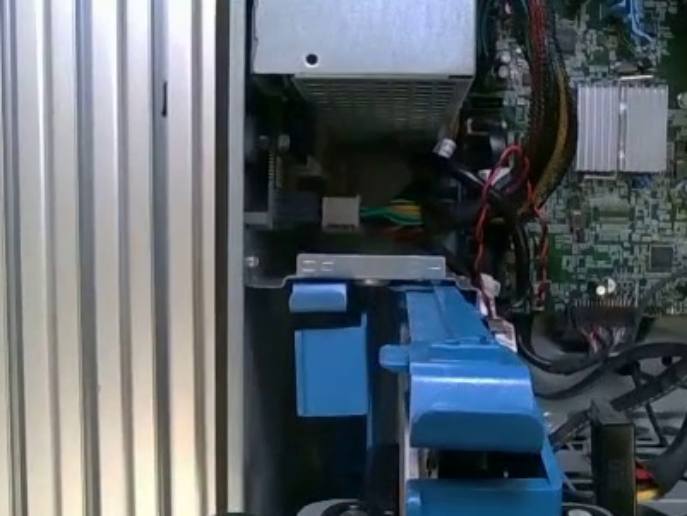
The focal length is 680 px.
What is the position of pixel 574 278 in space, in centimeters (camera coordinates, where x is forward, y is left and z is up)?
(32.8, -11.4, -1.0)

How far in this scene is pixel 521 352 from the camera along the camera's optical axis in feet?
1.081

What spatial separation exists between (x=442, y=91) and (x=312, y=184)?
5.8cm

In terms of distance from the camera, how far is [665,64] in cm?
32.2

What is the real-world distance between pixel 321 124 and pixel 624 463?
0.522ft

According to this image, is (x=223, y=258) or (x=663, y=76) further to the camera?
(x=663, y=76)

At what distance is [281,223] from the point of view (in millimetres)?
217

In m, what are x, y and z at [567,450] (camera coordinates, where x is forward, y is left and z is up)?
(0.316, -0.107, -0.092)

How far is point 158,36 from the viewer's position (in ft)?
1.188

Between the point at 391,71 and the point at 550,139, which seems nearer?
the point at 391,71

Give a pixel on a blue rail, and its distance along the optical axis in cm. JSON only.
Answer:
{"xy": [331, 357], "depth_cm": 20.2}

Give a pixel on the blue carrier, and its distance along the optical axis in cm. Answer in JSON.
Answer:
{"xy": [471, 510], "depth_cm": 9.6}

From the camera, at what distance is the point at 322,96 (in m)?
0.216

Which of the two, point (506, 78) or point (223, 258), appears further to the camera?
point (506, 78)

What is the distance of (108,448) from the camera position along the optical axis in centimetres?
36.8

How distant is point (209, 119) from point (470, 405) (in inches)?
11.60

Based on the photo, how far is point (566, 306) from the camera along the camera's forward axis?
327 millimetres

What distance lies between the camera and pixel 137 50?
1.189ft
